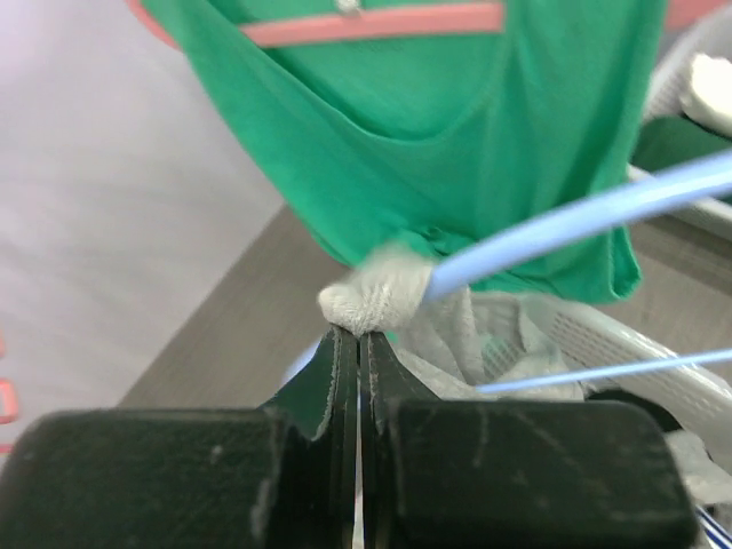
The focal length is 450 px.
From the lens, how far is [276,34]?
34.1 centimetres

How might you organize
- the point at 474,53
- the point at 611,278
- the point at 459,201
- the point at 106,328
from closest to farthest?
the point at 474,53 → the point at 611,278 → the point at 459,201 → the point at 106,328

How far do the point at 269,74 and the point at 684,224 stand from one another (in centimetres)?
51.6

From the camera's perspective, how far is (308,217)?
0.514 m

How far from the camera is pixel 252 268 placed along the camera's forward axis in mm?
761

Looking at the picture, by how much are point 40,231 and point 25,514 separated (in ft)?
2.038

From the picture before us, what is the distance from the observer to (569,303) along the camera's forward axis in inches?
18.09

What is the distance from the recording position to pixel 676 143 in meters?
0.493

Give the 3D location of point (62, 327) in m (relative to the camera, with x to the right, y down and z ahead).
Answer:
(-0.416, 0.069, 0.608)

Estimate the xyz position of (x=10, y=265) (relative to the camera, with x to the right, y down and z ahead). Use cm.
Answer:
(-41.9, -1.3, 52.2)

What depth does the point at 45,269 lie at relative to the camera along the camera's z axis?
1.813 ft

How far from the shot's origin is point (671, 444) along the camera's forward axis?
0.362 m

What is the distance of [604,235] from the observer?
0.326 meters

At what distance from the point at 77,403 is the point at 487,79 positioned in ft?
2.427

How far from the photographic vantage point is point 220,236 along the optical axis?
0.726 m

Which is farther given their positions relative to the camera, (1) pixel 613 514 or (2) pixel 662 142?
(2) pixel 662 142

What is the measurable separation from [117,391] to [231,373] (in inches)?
8.35

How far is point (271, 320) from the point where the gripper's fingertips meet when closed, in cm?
57.8

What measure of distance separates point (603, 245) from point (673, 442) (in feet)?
0.583

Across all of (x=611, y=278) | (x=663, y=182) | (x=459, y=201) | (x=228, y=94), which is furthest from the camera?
(x=459, y=201)

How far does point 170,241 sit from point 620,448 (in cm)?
70.6

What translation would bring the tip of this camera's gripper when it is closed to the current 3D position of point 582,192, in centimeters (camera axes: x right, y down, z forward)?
(15.8, -7.8, 17.0)

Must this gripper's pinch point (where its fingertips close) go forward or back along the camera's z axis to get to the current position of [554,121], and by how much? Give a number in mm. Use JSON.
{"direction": "forward", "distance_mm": 130}

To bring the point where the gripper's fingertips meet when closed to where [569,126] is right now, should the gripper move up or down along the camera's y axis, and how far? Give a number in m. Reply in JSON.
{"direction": "up", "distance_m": 0.111}

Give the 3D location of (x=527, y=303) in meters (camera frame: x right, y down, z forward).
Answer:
(0.173, 0.029, 0.483)

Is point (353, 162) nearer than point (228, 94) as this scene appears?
No

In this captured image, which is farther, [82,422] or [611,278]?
[611,278]
